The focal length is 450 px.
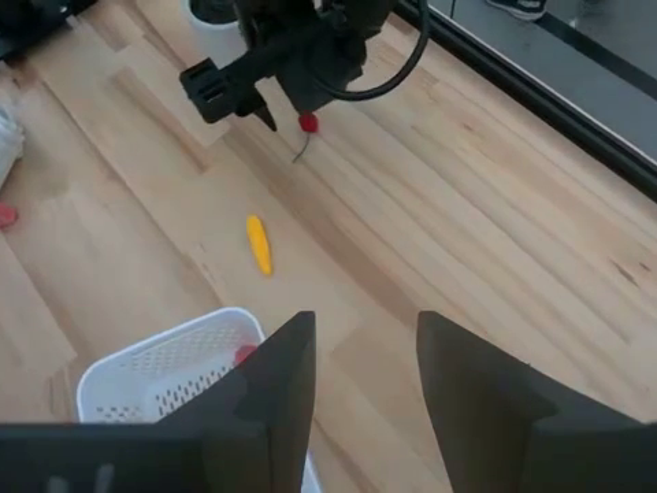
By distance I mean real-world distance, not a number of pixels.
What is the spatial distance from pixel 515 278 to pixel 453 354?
14.92 inches

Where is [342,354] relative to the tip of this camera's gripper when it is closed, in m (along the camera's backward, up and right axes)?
(-0.305, -0.081, 0.002)

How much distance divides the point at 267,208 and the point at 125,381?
0.703 ft

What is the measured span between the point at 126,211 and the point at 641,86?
1.784 metres

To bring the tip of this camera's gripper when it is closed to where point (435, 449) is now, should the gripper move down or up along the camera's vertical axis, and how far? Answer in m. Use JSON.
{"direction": "down", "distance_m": 0.156}

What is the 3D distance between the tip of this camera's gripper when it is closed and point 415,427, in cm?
31.7

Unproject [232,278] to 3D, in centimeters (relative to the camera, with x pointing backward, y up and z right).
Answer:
(-45.1, -3.3, -9.8)

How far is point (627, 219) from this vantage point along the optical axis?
0.439 m

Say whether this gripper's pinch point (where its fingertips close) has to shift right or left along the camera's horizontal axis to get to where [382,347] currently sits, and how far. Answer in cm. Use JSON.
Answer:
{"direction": "right", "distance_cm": 4.0}

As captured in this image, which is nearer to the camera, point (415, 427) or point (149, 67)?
point (415, 427)

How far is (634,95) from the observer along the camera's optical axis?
1542 mm

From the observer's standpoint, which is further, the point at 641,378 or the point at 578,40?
the point at 578,40

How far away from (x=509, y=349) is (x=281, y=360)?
377 mm

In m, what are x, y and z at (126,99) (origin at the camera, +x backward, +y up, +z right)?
(-0.550, 0.183, -0.251)

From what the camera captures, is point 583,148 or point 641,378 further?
point 583,148

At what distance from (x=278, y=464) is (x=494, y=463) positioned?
3.3 centimetres

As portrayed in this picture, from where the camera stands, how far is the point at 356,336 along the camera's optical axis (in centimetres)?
41.9

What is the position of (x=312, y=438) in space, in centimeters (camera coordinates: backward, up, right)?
(-38.9, -17.0, -1.4)

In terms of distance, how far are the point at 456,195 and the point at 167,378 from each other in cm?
34.1

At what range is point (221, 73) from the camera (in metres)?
0.372

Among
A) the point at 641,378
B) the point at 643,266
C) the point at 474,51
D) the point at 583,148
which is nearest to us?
the point at 641,378

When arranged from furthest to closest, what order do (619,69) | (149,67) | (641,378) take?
(619,69) > (149,67) > (641,378)

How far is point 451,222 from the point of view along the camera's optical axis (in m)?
0.452

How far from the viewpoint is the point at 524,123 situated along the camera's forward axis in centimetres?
48.8

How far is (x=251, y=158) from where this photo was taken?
0.501 meters

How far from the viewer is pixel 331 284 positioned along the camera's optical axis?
0.439 meters

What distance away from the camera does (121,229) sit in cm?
48.3
